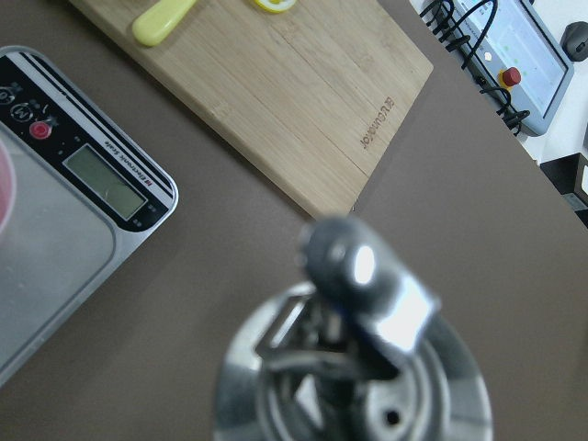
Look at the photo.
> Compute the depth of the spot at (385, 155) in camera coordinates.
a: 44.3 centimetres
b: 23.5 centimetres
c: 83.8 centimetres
a
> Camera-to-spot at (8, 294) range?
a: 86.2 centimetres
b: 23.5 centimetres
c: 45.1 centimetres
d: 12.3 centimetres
b
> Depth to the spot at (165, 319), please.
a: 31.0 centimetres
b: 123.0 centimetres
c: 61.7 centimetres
a
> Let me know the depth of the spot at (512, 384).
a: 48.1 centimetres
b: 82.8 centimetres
a
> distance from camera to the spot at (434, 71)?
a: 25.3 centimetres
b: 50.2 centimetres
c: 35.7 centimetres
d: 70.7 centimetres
b
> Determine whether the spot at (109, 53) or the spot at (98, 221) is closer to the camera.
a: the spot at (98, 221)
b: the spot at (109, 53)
a
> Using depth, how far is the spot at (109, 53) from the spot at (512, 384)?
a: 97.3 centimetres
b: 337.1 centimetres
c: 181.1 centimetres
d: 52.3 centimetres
d
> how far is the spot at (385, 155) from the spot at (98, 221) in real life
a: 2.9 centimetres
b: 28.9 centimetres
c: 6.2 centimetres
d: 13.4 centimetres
b
